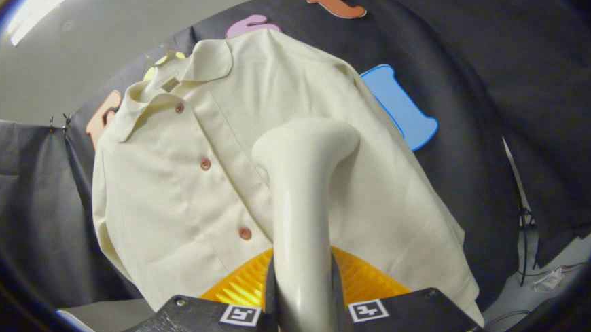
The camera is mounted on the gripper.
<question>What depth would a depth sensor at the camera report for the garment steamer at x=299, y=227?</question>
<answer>12.1 centimetres</answer>
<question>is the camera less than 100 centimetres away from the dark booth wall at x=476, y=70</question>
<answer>Yes</answer>
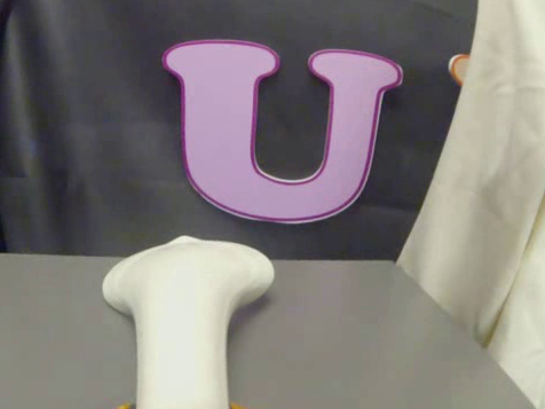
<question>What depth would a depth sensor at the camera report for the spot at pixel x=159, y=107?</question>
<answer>48.4 centimetres</answer>
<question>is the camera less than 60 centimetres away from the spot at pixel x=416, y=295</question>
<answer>Yes</answer>
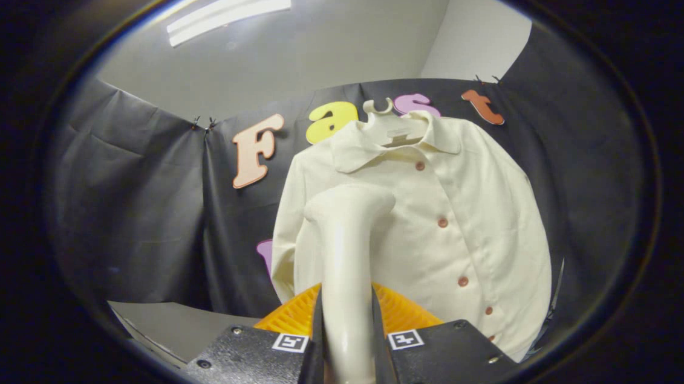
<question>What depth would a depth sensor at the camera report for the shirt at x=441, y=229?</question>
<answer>23.4 centimetres</answer>
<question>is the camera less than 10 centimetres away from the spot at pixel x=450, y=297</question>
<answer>No</answer>
